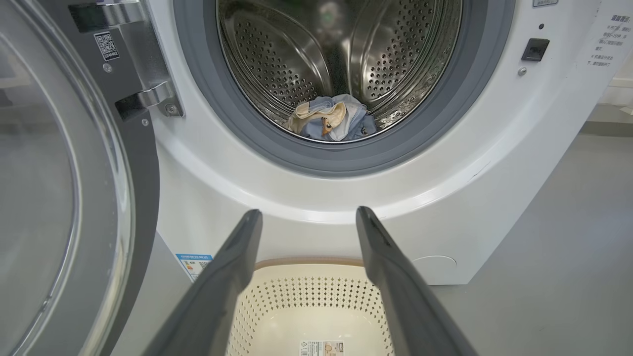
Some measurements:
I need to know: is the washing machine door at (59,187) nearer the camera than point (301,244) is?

Yes

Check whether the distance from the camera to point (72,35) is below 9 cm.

No

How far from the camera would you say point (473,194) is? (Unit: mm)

~320 mm

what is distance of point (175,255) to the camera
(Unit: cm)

~41.9 cm

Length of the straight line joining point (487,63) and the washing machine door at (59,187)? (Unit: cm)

~37.6 cm

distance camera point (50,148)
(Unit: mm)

~149 mm

